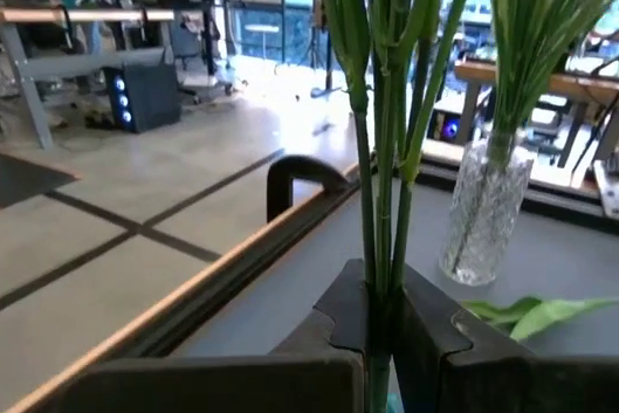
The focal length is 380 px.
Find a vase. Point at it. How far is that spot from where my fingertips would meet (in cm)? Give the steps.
Where the fingertips would meet: pixel (379, 280), depth ≈ 11.0 cm
Vase: pixel (497, 162), depth ≈ 28.7 cm
Forward = object depth − fingertip depth = 28.7 − 11.0 = 17.7 cm
Right of the fingertips ≈ 10.6 cm
Down from the fingertips ≈ -5.9 cm
Straight-line distance = √(forward² + right² + down²) = √(17.7² + 10.6² + (-5.9)²) = 21.5 cm
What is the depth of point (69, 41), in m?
2.681
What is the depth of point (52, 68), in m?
2.535
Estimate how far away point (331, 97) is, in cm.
424.6
